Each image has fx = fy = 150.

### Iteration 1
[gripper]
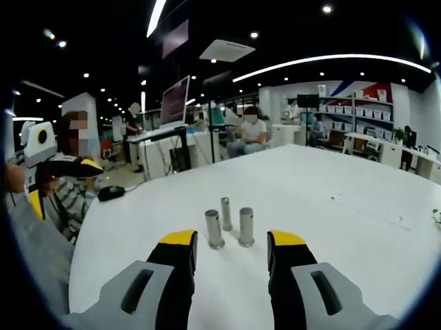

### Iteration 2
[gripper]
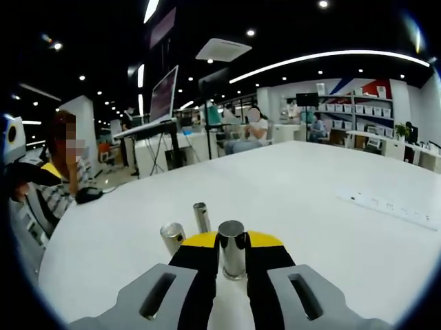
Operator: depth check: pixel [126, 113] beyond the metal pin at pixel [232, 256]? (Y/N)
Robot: Y
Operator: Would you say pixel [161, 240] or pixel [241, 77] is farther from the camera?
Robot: I'd go with pixel [241, 77].
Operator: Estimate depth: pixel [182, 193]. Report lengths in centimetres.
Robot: Pixel [182, 193] sits about 30.8 centimeters away.
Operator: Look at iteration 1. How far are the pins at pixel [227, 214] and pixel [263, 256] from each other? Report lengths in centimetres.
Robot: The distance is about 9.1 centimeters.
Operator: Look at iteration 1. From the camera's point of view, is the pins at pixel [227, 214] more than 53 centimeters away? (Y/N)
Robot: N
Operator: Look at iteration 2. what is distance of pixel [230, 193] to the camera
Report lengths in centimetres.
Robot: Roughly 28.9 centimeters.
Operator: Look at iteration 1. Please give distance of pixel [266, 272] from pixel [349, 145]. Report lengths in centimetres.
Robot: My estimate is 467.8 centimeters.
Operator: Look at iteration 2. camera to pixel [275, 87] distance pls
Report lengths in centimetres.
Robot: Somewhere near 530.2 centimeters.
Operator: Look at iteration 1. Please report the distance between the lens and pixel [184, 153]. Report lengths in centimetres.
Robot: The camera is 85.3 centimeters from pixel [184, 153].
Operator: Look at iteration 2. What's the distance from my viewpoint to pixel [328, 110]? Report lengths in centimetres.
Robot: Maybe 374.8 centimeters.
